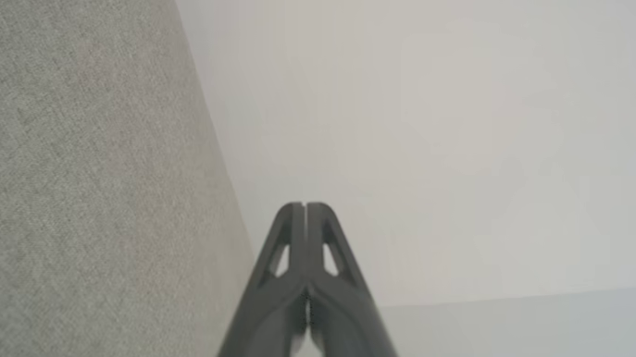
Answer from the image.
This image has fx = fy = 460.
### Tell me the distance between the camera and the point at (x=59, y=72).
8.3 inches

### I need to know which is nearer the camera, the point at (x=43, y=1) or the point at (x=113, y=44).
The point at (x=43, y=1)

### Depth check: which is nearer the camera, the point at (x=4, y=289) or the point at (x=114, y=6)?
The point at (x=4, y=289)

### Camera distance of the point at (x=30, y=350)?
7.4 inches

### Could you check if the point at (x=195, y=210) is closer to the camera than 20 inches?
Yes

### How far is it from the point at (x=113, y=44) over to the point at (x=30, y=350)?
6.5 inches

